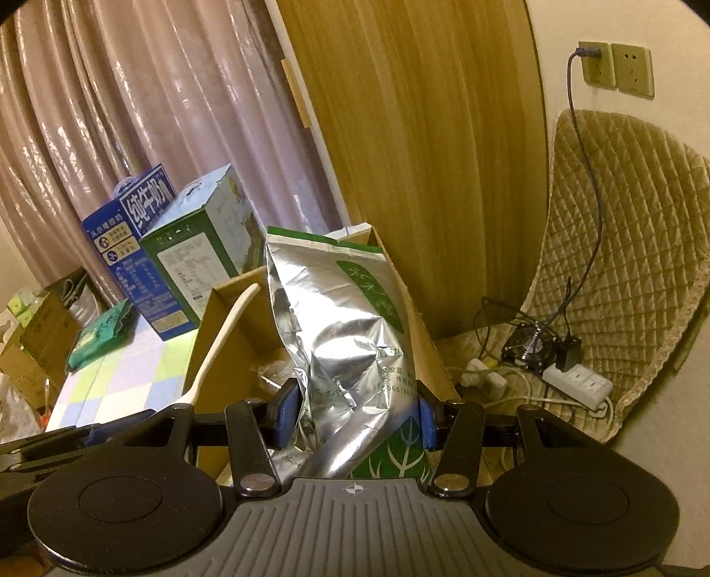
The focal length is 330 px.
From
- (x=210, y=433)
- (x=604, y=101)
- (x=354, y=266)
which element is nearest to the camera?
(x=210, y=433)

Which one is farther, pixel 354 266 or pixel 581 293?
pixel 581 293

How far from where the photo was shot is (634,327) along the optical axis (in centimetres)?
42.9

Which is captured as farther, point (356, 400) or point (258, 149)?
point (258, 149)

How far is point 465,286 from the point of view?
2.717 feet

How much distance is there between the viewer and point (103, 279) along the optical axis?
139.1cm

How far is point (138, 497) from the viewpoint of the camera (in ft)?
0.15

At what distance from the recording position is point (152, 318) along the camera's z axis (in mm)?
536

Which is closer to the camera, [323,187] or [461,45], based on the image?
[461,45]

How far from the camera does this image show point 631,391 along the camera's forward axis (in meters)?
0.44

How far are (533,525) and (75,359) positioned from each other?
878 millimetres

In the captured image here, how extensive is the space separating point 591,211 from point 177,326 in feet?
2.66

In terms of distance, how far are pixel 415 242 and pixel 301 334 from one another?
2.090ft

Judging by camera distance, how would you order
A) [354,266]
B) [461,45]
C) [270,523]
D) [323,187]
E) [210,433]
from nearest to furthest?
[270,523] → [210,433] → [354,266] → [461,45] → [323,187]

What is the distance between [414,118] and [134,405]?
0.73 m

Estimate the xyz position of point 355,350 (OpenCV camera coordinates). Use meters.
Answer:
(0.001, 0.016, 0.125)

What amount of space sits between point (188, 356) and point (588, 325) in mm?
780

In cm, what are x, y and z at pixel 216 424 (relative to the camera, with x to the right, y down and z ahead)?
(-3.9, 3.3, 8.5)

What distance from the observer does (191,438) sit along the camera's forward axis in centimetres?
7.6

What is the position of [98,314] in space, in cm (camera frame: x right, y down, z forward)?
(-131.4, 3.4, 134.7)

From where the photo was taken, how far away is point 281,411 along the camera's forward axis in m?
0.10

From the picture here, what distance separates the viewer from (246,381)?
392 millimetres

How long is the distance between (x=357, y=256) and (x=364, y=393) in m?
0.08
